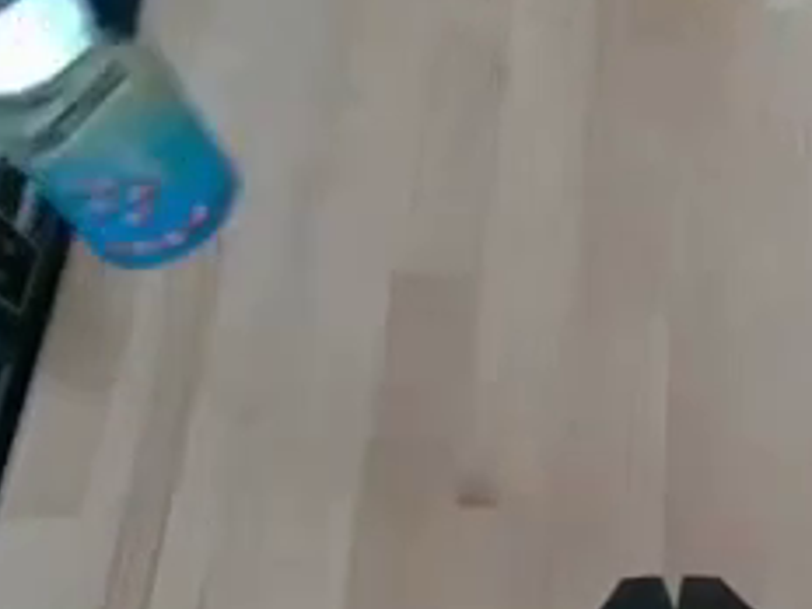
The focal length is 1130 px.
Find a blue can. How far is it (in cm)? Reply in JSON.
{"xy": [75, 89], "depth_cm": 37.8}
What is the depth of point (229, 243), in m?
0.604
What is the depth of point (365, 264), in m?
0.586
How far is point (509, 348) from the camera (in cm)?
55.2
